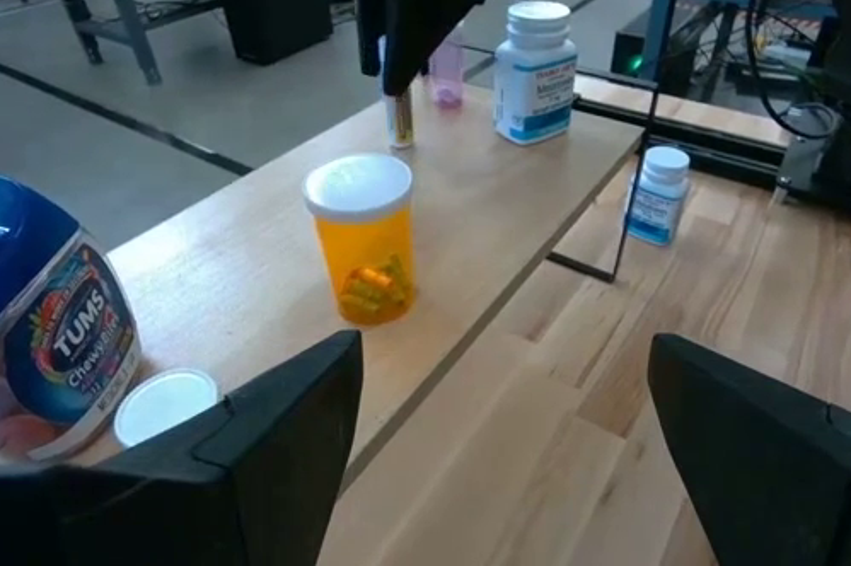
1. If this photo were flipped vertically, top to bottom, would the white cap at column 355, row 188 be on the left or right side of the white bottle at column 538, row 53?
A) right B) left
B)
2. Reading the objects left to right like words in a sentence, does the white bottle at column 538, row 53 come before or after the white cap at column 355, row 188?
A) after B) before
A)
